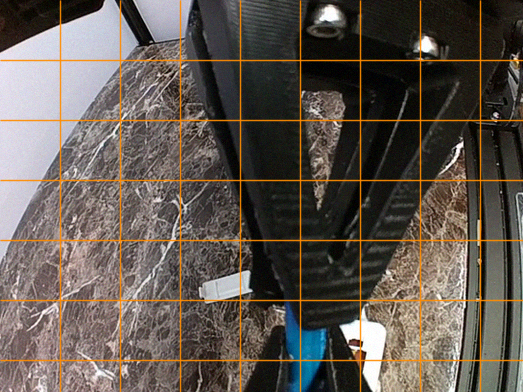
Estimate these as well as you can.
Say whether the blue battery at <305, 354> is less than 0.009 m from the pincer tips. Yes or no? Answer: No.
